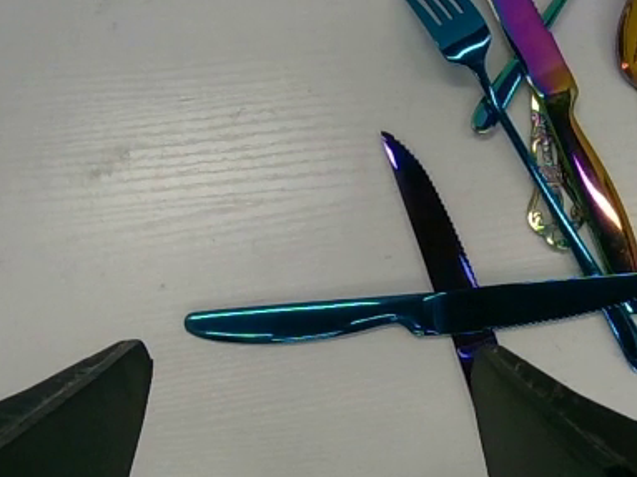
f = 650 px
Depth of the dark knife located at (423, 198) from the viewer?
1: 29.3 centimetres 2: 15.1 centimetres
=> 1: 29.3 centimetres
From the camera, how far is the surface at (138, 203)?
1: 29.8 centimetres 2: 19.4 centimetres
=> 1: 29.8 centimetres
For this image, determine the depth of the surface at (446, 275).
1: 60.9 centimetres 2: 28.8 centimetres
=> 2: 28.8 centimetres
The surface at (4, 231) is less than 18 centimetres from camera, true?
1: Yes 2: No
=> 2: No
Give the depth of the surface at (393, 403) relative to the camera.
1: 14.7 centimetres 2: 28.4 centimetres
=> 2: 28.4 centimetres
Please report the distance between the lens and the surface at (576, 113).
1: 29.8 centimetres 2: 14.1 centimetres 3: 20.5 centimetres 4: 43.4 centimetres
=> 1: 29.8 centimetres
what depth is the surface at (449, 432) at
1: 13.1 centimetres 2: 60.2 centimetres 3: 28.1 centimetres
=> 3: 28.1 centimetres
